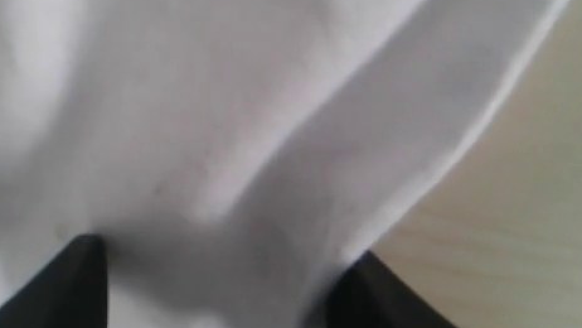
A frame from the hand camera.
To aim the arm at the hem at pixel <243, 281>, jog it 4mm to the right and 3mm down.
The distance from the camera to the hem at pixel <243, 281> comes out to 125mm.
